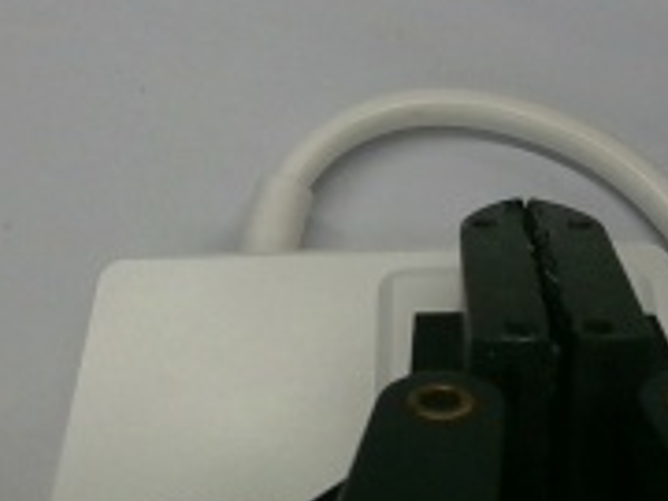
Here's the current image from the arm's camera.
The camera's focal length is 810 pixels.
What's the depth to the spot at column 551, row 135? 14.9 cm.
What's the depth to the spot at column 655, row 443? 6.5 cm.
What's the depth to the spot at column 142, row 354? 11.8 cm.
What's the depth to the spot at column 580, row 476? 7.6 cm.
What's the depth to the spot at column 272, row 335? 11.6 cm.
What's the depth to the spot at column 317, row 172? 14.9 cm.
